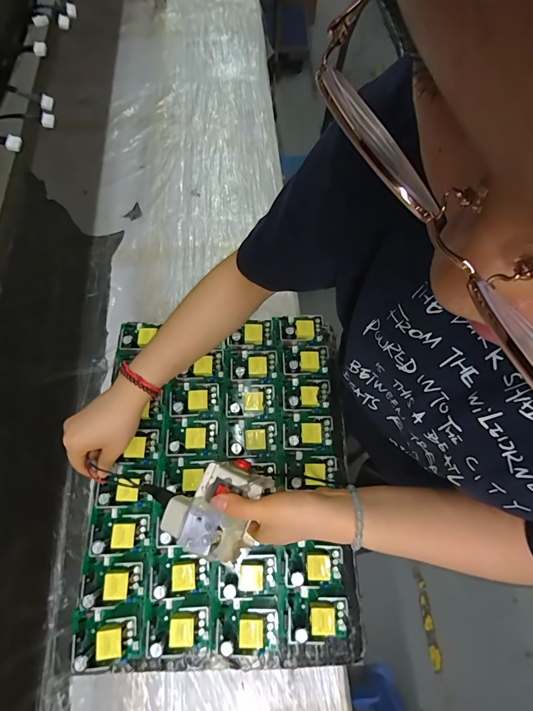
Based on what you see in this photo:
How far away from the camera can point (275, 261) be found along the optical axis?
37.3cm

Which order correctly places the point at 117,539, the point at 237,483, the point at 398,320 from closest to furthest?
the point at 398,320 → the point at 237,483 → the point at 117,539

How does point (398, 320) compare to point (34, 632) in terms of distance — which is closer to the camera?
point (398, 320)

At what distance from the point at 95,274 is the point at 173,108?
1.836 ft

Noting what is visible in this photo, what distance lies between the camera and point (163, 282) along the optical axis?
78.4 centimetres

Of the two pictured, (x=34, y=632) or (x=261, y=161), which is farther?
(x=261, y=161)

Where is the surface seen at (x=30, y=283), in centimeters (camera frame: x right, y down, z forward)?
(-50.3, -15.4, 75.1)

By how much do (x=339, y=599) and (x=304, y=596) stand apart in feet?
0.143

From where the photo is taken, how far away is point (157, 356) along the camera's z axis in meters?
0.414

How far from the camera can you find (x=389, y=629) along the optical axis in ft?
3.829

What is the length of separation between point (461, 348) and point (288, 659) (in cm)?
43.1

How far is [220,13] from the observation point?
1.146 meters

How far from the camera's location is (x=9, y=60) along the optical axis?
33.8 cm

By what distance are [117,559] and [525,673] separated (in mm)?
1404

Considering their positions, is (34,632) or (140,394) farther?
(34,632)

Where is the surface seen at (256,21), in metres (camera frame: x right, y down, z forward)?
(-0.032, -1.071, 1.133)

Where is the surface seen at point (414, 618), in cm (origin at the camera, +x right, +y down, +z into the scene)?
(50.1, 88.8, 119.2)

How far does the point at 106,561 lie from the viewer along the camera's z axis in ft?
1.509

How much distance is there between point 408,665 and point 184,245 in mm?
1429

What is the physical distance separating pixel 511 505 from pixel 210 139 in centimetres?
102.2

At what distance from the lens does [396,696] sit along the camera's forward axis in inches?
41.90

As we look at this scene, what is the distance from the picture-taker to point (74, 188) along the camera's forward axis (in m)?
0.898

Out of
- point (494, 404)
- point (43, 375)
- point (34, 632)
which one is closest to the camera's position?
point (494, 404)
